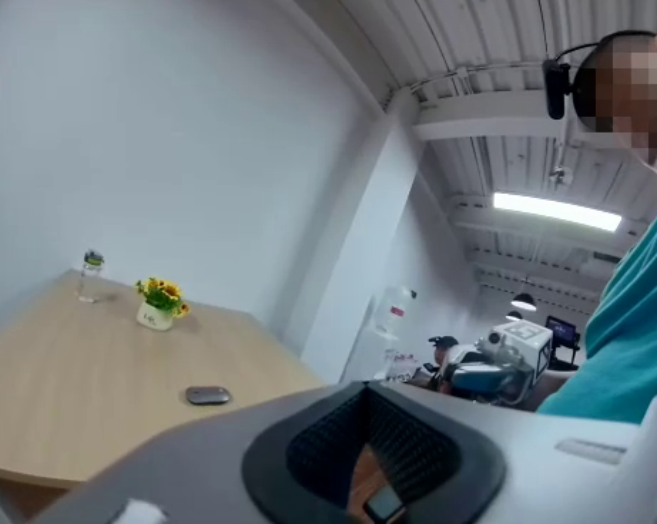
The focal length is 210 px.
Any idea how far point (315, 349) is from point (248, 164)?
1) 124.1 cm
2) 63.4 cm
1)
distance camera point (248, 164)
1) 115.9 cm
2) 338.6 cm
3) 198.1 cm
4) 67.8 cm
1)
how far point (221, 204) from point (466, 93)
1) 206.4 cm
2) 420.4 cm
1)
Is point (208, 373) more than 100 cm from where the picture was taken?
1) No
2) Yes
1)
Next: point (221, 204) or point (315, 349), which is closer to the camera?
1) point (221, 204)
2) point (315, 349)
1)
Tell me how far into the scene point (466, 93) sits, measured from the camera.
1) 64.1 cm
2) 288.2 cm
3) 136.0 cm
3)
